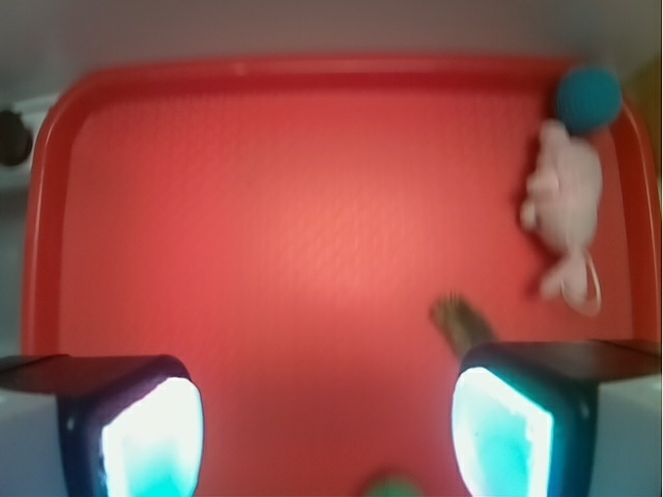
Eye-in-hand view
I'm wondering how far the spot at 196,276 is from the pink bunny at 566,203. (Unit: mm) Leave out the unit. 223
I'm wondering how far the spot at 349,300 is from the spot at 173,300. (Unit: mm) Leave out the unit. 111
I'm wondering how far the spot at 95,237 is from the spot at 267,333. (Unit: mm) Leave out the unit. 131
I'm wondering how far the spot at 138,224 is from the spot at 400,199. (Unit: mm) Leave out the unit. 170
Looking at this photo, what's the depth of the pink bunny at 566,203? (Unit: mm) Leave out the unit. 185
